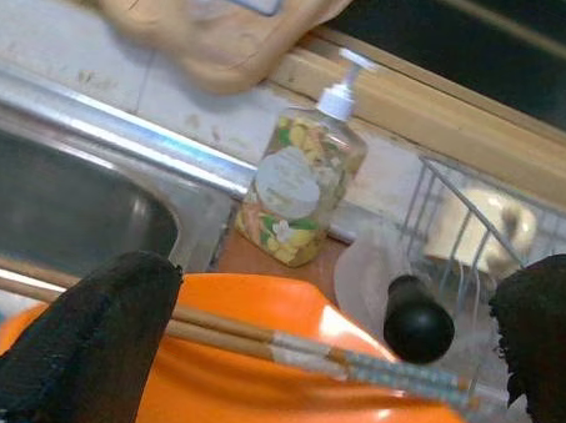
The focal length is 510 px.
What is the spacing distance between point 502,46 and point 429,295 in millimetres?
372

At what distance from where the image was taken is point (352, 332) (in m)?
0.263

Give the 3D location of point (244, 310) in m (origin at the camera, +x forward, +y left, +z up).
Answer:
(0.256, 0.020, -0.050)

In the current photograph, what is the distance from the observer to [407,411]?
9.50 inches

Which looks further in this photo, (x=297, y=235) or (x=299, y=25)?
(x=299, y=25)

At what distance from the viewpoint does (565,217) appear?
566 mm

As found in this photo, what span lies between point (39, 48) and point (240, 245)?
1.018ft

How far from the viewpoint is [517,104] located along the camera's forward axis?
1.970ft

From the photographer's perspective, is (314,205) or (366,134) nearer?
(314,205)

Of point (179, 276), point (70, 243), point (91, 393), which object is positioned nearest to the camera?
point (91, 393)

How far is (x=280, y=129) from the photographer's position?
0.431 metres

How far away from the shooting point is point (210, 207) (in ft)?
1.570

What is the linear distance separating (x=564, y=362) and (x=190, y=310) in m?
0.158

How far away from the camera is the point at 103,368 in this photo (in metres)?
0.073

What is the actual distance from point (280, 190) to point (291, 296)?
178 mm

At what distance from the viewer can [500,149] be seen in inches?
21.66

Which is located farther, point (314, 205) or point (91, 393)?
point (314, 205)

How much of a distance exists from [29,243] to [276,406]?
14.05 inches

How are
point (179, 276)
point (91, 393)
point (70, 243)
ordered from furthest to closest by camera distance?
point (70, 243) → point (179, 276) → point (91, 393)

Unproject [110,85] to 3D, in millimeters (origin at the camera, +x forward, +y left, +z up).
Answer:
(547, 184, 135)

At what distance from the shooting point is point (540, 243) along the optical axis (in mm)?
575

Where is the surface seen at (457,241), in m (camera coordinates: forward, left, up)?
(0.445, -0.155, -0.027)

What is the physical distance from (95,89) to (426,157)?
1.201 ft
